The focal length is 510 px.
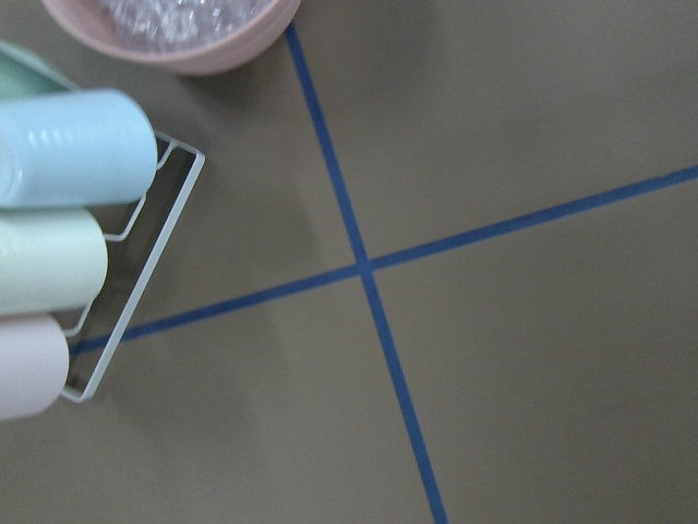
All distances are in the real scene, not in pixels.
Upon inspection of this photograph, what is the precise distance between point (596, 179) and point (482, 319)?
135 mm

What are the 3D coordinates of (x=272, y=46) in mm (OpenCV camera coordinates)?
(-62, -176, 409)

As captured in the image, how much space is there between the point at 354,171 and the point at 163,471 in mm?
280

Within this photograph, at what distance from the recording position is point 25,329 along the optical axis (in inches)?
11.76

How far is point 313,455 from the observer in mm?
389

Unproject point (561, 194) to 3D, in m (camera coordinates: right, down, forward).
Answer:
(0.159, -0.053, 0.382)

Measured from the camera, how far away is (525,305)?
38.0 cm

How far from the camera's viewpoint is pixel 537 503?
14.61 inches

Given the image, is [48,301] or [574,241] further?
[574,241]

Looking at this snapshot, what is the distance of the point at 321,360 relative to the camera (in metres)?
0.393

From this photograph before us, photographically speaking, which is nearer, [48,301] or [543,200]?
[48,301]

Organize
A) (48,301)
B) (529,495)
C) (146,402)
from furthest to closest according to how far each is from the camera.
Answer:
(146,402), (529,495), (48,301)

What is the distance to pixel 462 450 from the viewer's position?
1.242 feet

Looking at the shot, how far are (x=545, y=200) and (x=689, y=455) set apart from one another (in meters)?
0.211

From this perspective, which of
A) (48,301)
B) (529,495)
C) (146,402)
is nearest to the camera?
(48,301)

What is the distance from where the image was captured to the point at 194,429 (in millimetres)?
399

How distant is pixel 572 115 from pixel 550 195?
6.4 centimetres

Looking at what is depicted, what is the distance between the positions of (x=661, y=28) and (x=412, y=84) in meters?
0.191

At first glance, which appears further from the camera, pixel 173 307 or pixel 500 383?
pixel 173 307

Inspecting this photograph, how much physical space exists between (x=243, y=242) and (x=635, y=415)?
1.051 ft

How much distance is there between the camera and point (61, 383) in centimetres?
31.7

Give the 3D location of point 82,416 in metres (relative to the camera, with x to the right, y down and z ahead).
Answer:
(-0.215, 0.122, 0.408)

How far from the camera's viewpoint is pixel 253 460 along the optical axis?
15.48 inches
